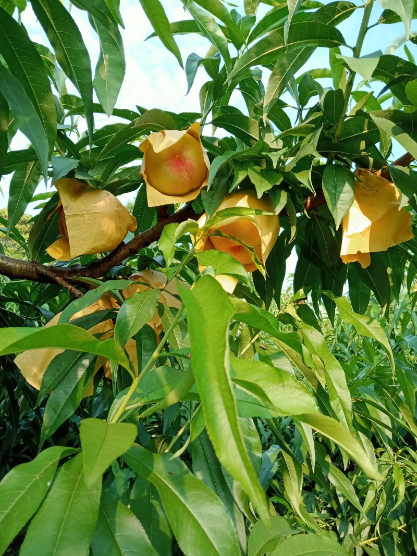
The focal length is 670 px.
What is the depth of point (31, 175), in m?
0.885
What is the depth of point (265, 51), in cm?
78.1
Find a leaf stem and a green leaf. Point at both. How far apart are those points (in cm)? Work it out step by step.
Leaf stem: pixel (147, 367), depth ≈ 53.8 cm
Green leaf: pixel (218, 382), depth ≈ 41.3 cm
Gap across the image ≈ 5.6 cm
Depth gap = 53.8 - 41.3 = 12.5 cm
Total distance = √(gap across the image² + depth gap²) = √(5.6² + 12.5²) = 13.7 cm
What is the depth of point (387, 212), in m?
0.770
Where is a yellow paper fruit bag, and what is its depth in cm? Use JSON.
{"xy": [47, 355], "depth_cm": 77.7}
